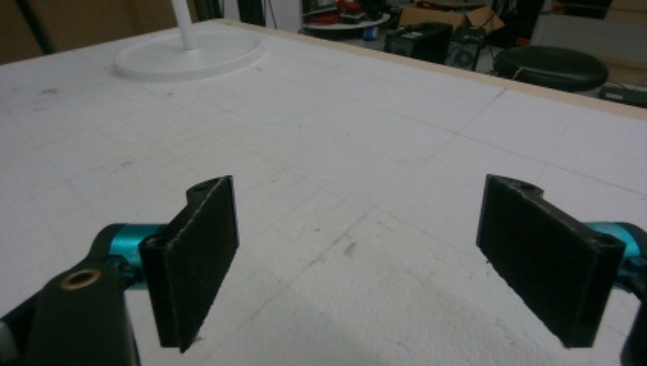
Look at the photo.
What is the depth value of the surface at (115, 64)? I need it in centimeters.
45.2 cm
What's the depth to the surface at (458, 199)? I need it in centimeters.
22.1 cm
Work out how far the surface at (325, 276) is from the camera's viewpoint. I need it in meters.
0.176 m
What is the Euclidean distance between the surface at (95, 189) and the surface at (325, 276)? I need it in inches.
7.4 in
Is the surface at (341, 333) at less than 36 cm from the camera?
Yes
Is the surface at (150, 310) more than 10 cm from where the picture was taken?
Yes
